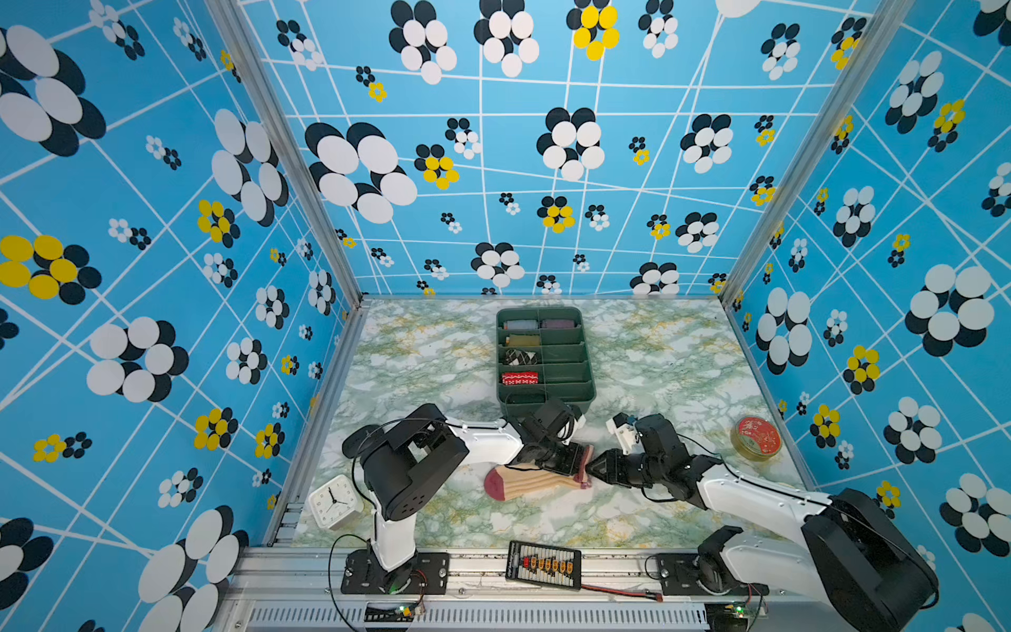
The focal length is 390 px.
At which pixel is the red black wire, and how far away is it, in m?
(592, 588), 0.728 m
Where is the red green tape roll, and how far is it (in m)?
(759, 435), 0.895 m
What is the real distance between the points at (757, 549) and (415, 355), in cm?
86.0
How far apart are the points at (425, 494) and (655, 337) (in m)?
0.836
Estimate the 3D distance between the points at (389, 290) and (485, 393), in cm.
50.0
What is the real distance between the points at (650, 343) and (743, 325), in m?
0.322
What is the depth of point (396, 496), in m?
0.472
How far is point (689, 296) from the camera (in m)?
1.256
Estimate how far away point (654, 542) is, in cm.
79.1
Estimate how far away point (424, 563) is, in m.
0.760
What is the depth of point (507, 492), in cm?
84.8
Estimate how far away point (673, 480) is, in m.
0.661
